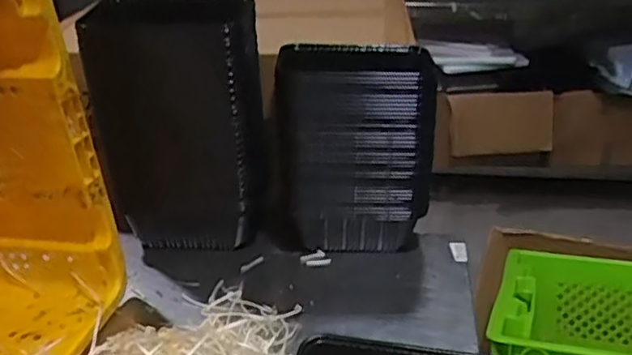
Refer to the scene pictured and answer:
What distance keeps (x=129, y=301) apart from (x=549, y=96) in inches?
80.27

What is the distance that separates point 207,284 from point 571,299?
0.65 metres

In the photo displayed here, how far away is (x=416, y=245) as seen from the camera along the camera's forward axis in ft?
2.70

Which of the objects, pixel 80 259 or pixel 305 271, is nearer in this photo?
pixel 80 259

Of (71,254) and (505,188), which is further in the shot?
(505,188)

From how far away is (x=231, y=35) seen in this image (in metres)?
0.67

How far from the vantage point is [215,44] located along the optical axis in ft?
2.18

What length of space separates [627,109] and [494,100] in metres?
0.48

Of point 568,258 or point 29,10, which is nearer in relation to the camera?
point 29,10

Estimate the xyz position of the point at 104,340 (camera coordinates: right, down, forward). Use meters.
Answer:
(-0.223, 0.172, 0.667)

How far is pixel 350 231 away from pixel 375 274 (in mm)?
62

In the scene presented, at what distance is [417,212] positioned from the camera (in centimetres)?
76.8

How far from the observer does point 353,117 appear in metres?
0.71

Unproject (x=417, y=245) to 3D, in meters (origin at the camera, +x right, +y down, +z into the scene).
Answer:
(0.132, 0.088, 0.825)

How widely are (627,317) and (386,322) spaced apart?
0.56 m

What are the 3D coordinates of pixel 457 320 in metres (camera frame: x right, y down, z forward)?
(0.157, 0.158, 0.701)

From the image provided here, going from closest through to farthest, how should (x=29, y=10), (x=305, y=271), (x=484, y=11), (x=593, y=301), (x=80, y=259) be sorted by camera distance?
1. (x=29, y=10)
2. (x=80, y=259)
3. (x=305, y=271)
4. (x=593, y=301)
5. (x=484, y=11)

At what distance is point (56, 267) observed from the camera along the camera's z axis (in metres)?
0.72

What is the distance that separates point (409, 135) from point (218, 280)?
28.6cm

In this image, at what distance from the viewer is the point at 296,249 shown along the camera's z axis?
82.4 centimetres

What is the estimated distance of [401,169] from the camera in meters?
0.74

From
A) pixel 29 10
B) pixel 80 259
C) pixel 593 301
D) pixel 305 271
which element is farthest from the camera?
pixel 593 301

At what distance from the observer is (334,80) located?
2.309ft
